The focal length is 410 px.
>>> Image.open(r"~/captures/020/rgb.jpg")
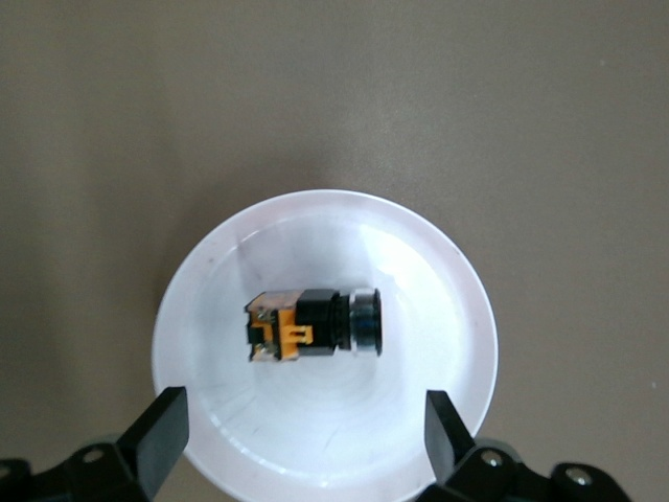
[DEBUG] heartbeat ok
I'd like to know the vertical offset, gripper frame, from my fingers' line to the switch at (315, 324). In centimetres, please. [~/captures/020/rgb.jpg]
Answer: up: 2.1
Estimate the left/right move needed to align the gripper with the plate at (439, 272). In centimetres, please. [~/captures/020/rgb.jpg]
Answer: right: 6.8
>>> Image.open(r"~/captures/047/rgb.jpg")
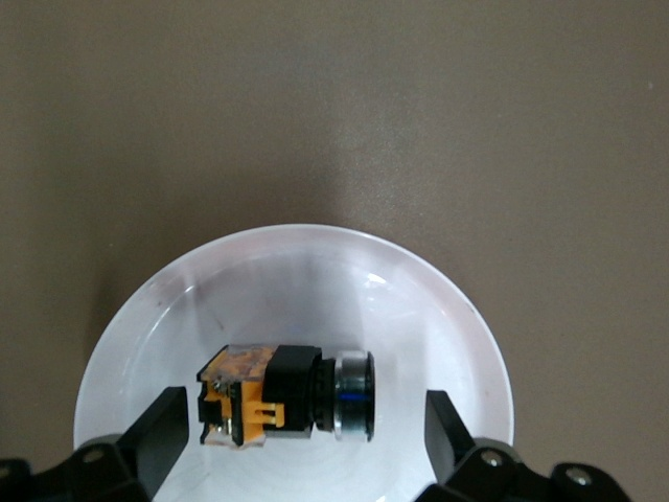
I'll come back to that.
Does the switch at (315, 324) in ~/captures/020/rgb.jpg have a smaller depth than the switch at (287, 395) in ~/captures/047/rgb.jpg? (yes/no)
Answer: No
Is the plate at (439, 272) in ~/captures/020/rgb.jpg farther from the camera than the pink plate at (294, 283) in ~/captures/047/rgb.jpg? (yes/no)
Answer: Yes
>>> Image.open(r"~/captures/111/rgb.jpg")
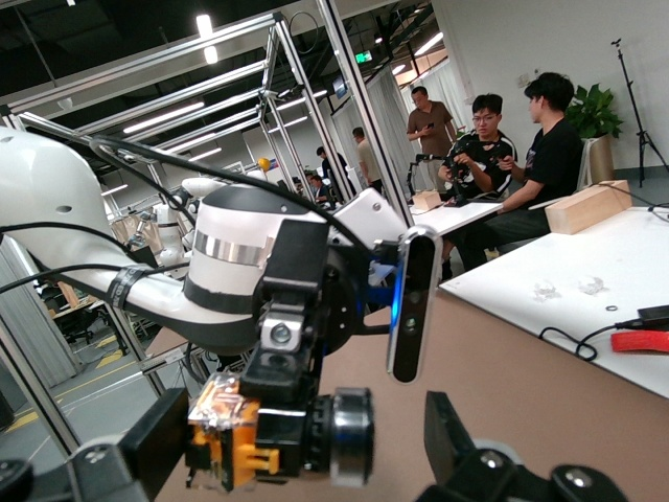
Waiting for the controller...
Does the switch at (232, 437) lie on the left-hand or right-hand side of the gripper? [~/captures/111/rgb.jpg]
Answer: left
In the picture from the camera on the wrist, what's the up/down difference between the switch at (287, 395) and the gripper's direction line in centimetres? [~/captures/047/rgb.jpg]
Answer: up: 0.8
